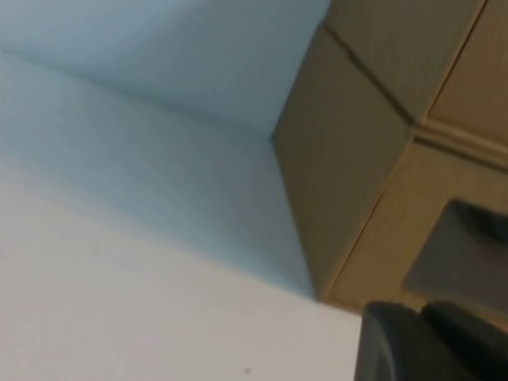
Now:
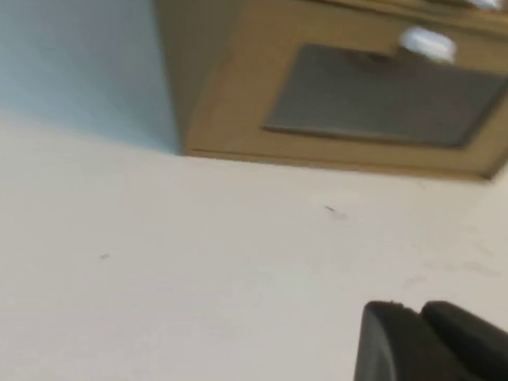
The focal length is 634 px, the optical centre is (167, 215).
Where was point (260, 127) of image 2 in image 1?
[402, 284]
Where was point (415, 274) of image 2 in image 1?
out of view
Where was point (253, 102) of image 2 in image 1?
[397, 253]
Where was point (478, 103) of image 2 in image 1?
out of view
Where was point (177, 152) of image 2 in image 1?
[314, 300]
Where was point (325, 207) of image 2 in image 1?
hidden
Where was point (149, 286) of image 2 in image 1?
out of view
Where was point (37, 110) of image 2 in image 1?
[183, 244]
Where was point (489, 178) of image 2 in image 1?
out of view
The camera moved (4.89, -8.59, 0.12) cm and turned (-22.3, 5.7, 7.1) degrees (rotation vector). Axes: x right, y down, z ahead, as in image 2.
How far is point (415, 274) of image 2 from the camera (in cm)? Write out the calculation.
Same point in image 1: out of view, so can't triangulate
Estimated depth: about 43.8 cm
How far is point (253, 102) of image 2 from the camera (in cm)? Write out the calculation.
Same point in image 1: (397, 253)
Lens distortion: small
With the camera's turn undone = (397, 253) rotated by (22.3, -5.7, -7.1) degrees = (326, -25)
Shift in y = -25 - 102 = -127 px
Pixels from centre = -25 - 215 = -240 px
Depth = (focal length * move down - pixels from centre * move ahead) / shift = (634 * (-8.59) - (-240) * 0.12) / (-127) = (-5446.06 - (-28.8)) / (-127) = -5417.26 / (-127) = 42.7 cm
